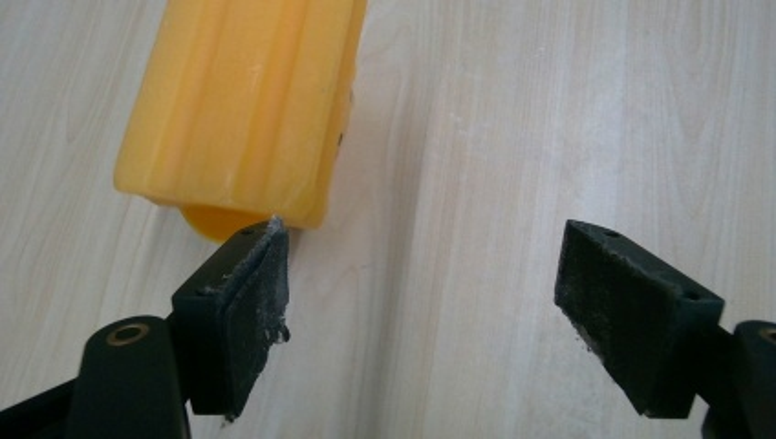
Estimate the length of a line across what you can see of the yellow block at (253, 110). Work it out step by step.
Actual span ≈ 7.2 cm
Edges: (144, 84), (341, 132)
Span in pixels = √((341 - 144)² + (132 - 84)²) = 203 px
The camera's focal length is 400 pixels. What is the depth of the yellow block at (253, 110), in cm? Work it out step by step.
Depth = focal length × actual span / span in pixels = 400 × 7.2 / 203 = 14.2 cm
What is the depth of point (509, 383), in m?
0.193
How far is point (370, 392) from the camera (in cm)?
19.6
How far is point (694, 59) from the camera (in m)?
0.221
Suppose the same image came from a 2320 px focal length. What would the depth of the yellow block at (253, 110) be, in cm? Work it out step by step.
Depth = focal length × actual span / span in pixels = 2320 × 7.2 / 203 = 82.3 cm
